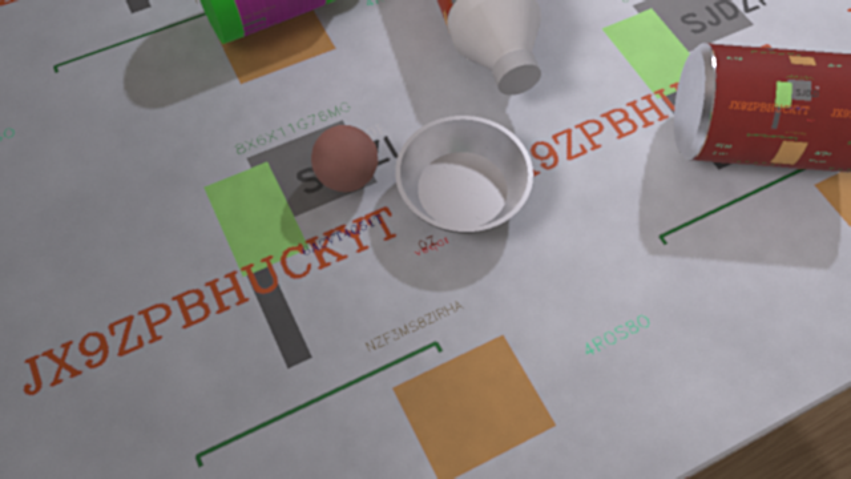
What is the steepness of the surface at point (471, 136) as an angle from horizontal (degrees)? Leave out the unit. 61
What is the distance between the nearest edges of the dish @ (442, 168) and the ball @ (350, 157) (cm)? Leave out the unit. 1.3
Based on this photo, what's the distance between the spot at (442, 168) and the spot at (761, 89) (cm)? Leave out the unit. 20.0
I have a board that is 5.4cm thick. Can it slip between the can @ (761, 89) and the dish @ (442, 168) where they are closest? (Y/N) Y
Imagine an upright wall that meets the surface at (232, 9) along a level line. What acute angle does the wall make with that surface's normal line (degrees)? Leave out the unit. 69
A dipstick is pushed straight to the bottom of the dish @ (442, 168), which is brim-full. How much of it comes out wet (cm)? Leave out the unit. 2.1
